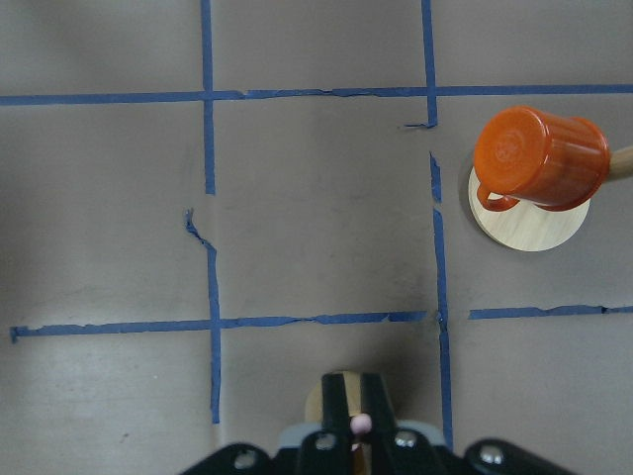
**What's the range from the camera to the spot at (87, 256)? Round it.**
About 0.47 metres.

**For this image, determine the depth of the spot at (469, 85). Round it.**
About 0.49 metres.

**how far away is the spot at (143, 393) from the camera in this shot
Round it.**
About 0.47 metres.

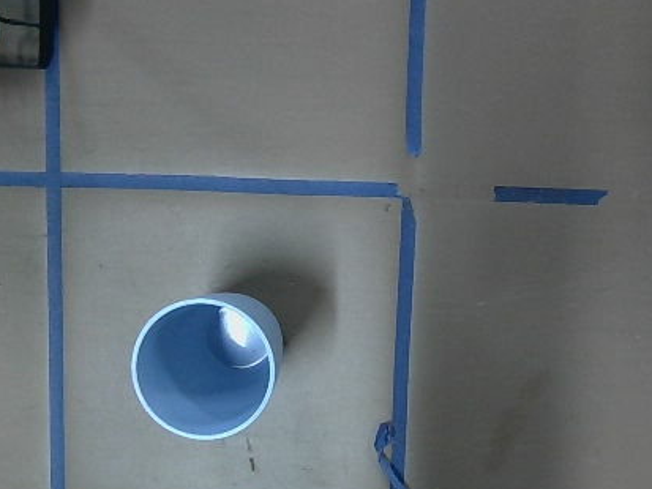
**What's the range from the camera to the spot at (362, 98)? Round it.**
About 0.48 metres.

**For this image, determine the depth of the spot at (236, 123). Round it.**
About 0.49 metres.

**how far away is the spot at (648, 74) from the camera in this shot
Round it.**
About 0.47 metres.

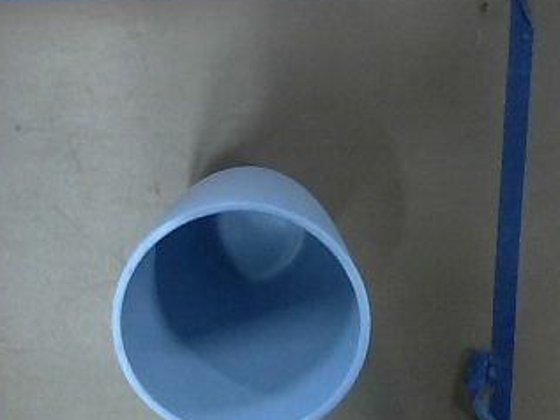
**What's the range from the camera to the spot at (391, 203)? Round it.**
About 0.35 metres.

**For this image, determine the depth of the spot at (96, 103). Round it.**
About 0.34 metres.

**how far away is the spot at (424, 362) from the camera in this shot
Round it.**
About 0.37 metres.

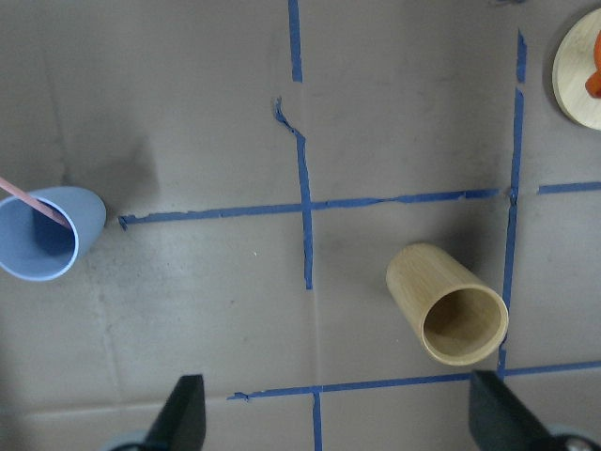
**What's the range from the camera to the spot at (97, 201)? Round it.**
About 0.46 metres.

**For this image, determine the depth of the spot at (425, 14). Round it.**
About 0.44 metres.

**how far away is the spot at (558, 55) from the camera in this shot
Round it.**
About 0.45 metres.

